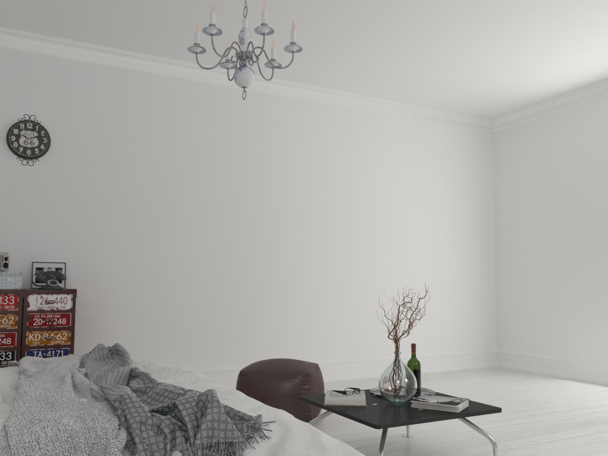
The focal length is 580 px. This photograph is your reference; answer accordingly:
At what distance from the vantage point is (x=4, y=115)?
15.5 ft

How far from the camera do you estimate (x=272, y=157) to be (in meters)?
5.81

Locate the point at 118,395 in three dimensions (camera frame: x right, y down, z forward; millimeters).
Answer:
(-566, 511, 1769)

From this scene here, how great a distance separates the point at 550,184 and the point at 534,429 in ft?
11.0

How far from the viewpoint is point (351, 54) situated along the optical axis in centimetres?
520

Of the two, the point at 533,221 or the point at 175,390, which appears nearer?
the point at 175,390

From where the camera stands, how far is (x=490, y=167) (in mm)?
7194

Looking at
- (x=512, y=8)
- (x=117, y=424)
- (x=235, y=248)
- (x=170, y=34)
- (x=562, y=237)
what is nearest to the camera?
(x=117, y=424)

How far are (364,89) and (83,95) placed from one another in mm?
2767

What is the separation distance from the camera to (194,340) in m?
5.29

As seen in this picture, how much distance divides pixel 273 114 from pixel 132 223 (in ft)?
5.88

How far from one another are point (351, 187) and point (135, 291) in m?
2.49

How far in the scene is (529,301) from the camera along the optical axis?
658 centimetres

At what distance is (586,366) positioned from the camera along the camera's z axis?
5.88 m

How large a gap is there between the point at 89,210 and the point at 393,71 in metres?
3.08

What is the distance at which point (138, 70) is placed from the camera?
5.26 m

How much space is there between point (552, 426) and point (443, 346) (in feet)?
8.66

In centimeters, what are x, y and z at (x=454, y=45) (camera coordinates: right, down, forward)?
(129, -157, 498)

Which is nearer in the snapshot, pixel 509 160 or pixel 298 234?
pixel 298 234

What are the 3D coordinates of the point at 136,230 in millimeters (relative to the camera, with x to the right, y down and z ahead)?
(-1477, 26, 5140)

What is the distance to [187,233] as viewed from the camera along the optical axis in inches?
210

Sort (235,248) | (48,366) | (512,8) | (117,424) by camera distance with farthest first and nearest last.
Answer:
1. (235,248)
2. (512,8)
3. (48,366)
4. (117,424)

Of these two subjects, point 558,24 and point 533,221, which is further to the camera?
point 533,221
